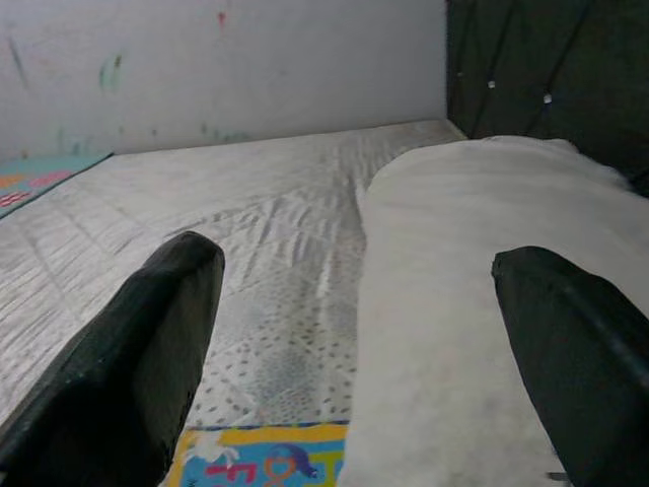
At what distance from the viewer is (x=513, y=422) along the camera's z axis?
0.244 metres

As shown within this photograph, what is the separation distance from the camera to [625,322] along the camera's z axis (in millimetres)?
66

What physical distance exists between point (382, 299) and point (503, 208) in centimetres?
14.4

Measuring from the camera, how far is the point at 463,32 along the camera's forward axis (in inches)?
41.63

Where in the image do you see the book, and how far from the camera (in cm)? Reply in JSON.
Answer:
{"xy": [264, 463], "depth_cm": 36.6}

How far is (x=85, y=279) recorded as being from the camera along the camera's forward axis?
2.263ft

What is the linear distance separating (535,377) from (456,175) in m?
0.441

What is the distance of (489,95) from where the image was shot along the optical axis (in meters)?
0.924

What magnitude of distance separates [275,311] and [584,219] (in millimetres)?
383

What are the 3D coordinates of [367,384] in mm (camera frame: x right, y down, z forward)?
(32, 114, 322)

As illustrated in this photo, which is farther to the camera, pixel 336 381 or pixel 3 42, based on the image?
pixel 3 42

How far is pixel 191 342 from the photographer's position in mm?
80

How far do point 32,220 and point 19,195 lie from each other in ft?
0.847

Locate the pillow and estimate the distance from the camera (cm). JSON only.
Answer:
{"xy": [456, 305], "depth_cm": 31.2}

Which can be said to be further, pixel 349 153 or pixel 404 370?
pixel 349 153

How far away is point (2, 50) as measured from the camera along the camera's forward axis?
137.2 cm

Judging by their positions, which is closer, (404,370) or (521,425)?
(521,425)

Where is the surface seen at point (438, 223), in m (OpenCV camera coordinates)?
(0.113, -0.015, 0.416)

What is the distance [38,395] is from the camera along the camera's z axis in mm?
53
